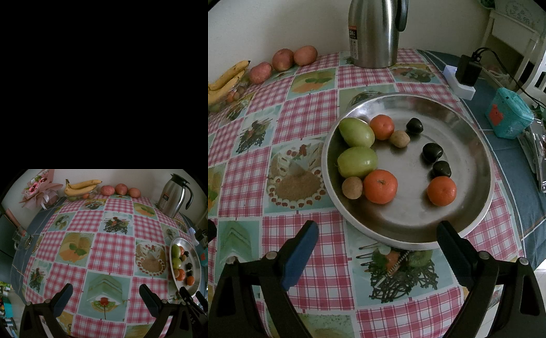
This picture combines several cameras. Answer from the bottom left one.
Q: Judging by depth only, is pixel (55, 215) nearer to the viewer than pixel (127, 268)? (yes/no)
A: No
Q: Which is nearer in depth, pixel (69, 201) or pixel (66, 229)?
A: pixel (66, 229)
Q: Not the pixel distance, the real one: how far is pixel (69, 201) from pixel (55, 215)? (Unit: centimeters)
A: 13.5
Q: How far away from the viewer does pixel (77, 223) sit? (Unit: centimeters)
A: 26.8
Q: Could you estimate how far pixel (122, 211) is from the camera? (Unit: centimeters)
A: 28.0
